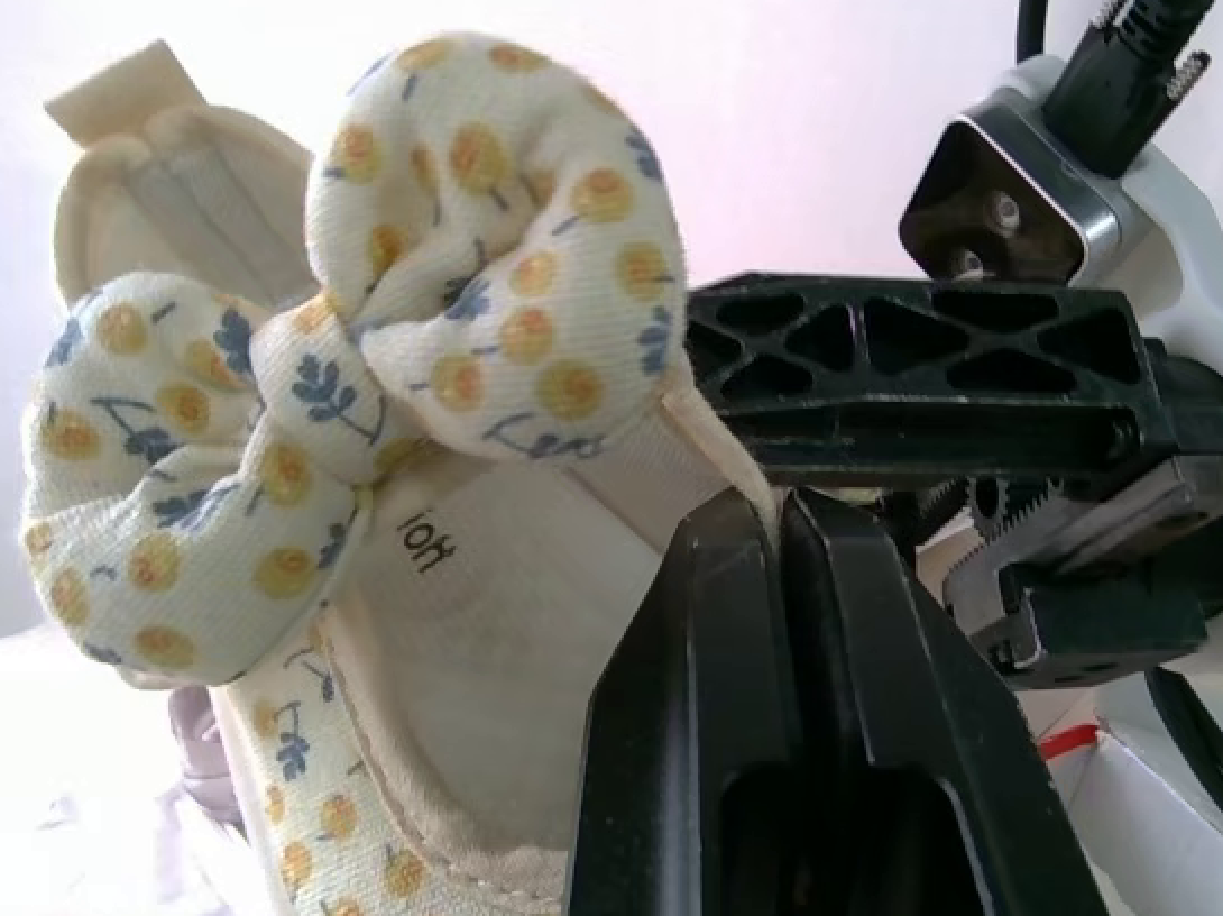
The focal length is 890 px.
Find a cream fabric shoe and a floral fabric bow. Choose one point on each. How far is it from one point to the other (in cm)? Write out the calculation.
Cream fabric shoe: pixel (378, 508), depth ≈ 8.8 cm
Floral fabric bow: pixel (214, 434), depth ≈ 8.4 cm
Offset across the image ≈ 1.6 cm
Depth offset = 8.8 - 8.4 = 0.4 cm
Straight-line distance = √(offset across the image² + depth offset²) = √(1.6² + 0.4²) = 1.6 cm
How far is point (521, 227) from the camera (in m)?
0.071
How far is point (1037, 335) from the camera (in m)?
0.106
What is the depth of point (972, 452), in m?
0.106
